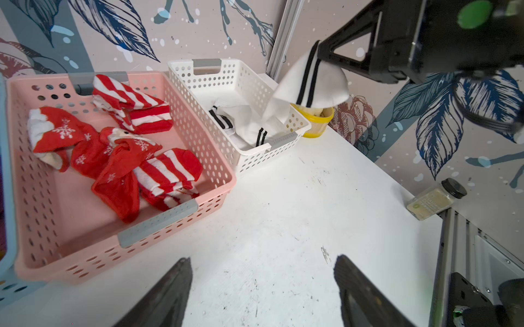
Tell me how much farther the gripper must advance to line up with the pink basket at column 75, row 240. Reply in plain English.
Along the gripper's pointing direction, the pink basket lies ahead of the fingertips by 10.1 centimeters.
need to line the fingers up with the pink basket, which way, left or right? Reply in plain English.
To line up with the pink basket, the gripper must shift left.
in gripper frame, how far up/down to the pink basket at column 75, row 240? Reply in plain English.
In the gripper frame, the vertical correction needed to align with the pink basket at column 75, row 240 is 10.1 centimeters down.
